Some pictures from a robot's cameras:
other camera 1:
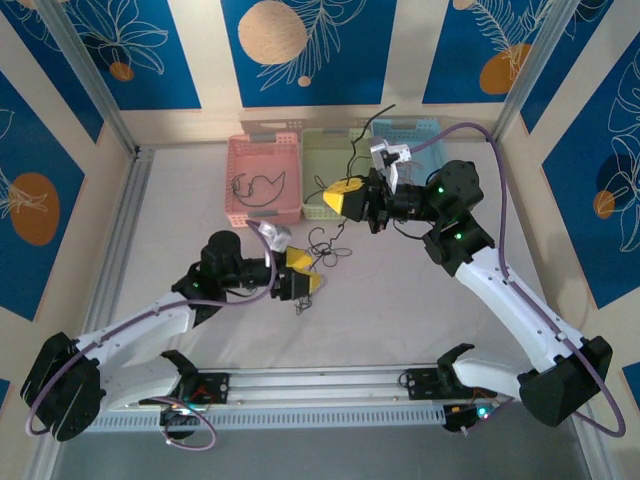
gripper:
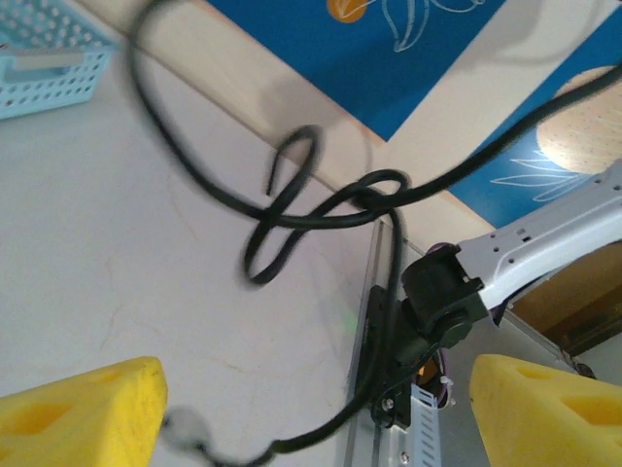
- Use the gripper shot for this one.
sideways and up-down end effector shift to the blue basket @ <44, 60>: left: 0.25m, then up: 0.06m
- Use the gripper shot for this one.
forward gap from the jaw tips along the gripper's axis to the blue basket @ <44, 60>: 0.32m
